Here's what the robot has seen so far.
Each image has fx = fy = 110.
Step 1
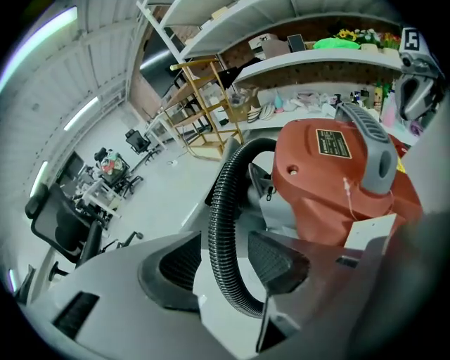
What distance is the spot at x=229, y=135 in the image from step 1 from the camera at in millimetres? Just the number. 1056
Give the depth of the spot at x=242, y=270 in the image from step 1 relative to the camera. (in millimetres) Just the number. 389
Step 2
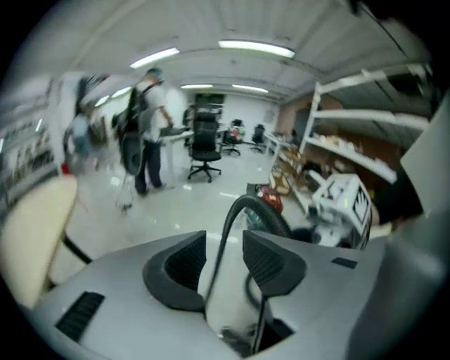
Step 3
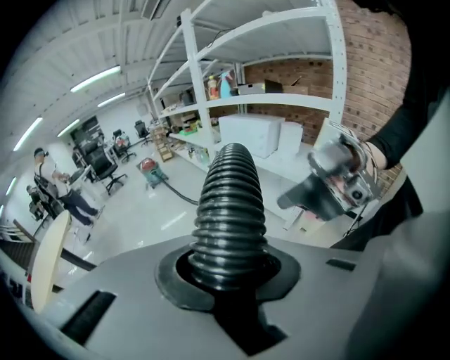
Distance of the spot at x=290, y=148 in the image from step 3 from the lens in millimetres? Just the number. 640
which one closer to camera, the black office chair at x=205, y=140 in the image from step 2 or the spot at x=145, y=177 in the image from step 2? spot at x=145, y=177 in the image from step 2
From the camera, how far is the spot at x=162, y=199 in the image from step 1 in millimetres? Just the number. 1076
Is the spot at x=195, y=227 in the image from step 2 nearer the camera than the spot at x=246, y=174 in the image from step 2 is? yes
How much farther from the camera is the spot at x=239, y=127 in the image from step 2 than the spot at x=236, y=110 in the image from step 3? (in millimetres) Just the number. 2029
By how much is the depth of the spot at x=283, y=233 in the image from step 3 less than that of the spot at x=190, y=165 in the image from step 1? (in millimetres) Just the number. 393
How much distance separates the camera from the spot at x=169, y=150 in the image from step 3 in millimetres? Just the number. 2478
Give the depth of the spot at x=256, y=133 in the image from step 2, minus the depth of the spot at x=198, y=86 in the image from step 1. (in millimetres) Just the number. 3771
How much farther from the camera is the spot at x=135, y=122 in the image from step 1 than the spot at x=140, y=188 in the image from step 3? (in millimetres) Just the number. 1668
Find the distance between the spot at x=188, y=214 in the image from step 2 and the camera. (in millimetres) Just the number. 1237
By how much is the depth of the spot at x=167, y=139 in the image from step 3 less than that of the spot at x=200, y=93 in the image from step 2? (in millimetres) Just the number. 2445
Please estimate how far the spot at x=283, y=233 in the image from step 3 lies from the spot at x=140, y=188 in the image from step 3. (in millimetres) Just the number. 2361
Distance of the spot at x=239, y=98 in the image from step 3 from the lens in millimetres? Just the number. 575
